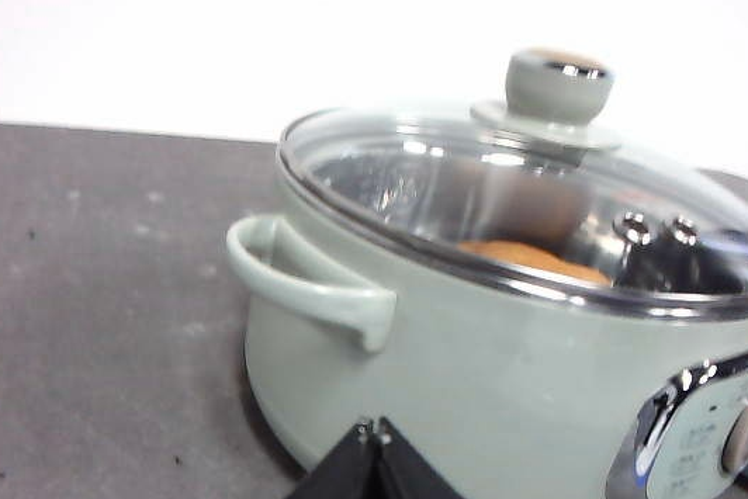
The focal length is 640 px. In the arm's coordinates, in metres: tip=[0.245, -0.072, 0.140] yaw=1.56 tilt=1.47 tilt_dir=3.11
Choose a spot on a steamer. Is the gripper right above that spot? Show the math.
Steamer: pixel (475, 381)
Going straight down, the gripper lands: below the picture
Offset right in the picture: about 0.042 m
Offset up in the picture: about 0.080 m
Picture right, in the arm's axes = (cos(yaw), sin(yaw)) = (cos(1.56), sin(1.56)) = (0.011, 1.000)
Picture up, in the arm's axes = (-sin(yaw), cos(yaw)) = (-1.000, 0.011)
Move = offset right * picture right + offset up * picture up = 0.042 * (0.011, 1.000) + 0.080 * (-1.000, 0.011) = (-0.080, 0.043) m
New position = tip + move = (0.245, -0.072) + (-0.080, 0.043) = (0.165, -0.029) m
Distance to move = sqrt((-0.080)^2 + 0.043^2) = 0.091 m
Lined up (within 0.02 m)? 0.091 >= 0.02, so no
